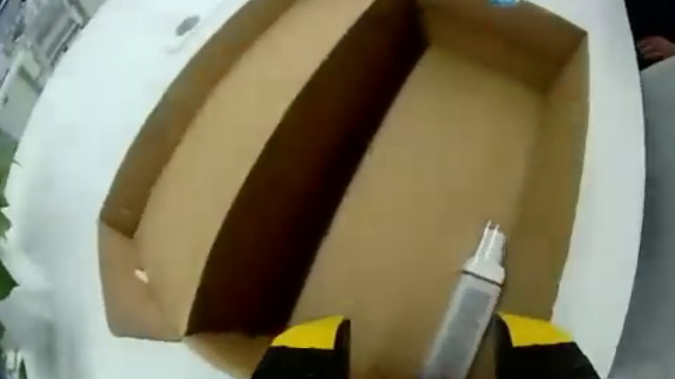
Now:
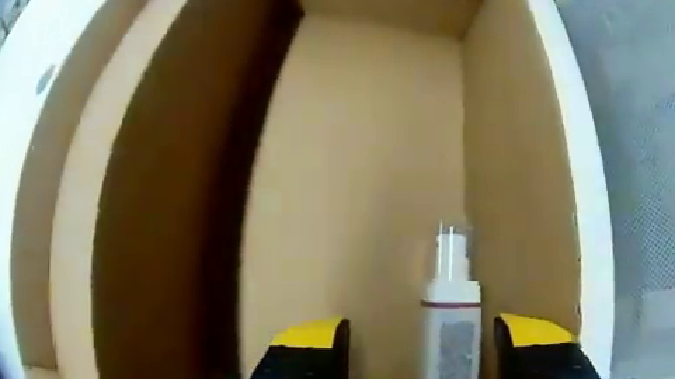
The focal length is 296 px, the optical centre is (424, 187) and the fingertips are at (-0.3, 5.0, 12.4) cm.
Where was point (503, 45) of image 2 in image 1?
[565, 107]
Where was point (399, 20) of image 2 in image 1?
[498, 67]
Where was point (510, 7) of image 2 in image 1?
[576, 77]
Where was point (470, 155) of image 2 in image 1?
[527, 182]
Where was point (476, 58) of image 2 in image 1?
[548, 111]
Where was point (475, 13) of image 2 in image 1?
[555, 74]
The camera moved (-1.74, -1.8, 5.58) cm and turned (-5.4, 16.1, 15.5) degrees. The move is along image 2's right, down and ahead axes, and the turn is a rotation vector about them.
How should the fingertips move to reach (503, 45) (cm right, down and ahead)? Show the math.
In image 1: (565, 107)
Lens distortion: too large to triangulate
Estimated depth ~ 14.8 cm
Right of the camera ~ 4.4 cm
Down from the camera ~ -7.9 cm
From the fingertips = (right, down, depth) - fingertips = (4.4, -7.9, 14.8) - (-0.3, 5.0, 12.4) = (4.7, -12.9, 2.4) cm
Between the fingers? no
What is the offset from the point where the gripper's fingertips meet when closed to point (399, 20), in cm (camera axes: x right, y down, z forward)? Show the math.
In image 1: (498, 67)
Lens distortion: too large to triangulate
Estimated depth ~ 19.4 cm
Right of the camera ~ -1.9 cm
Down from the camera ~ -12.4 cm
From the fingertips = (right, down, depth) - fingertips = (-1.9, -12.4, 19.4) - (-0.3, 5.0, 12.4) = (-1.6, -17.4, 7.0) cm
Between the fingers? no
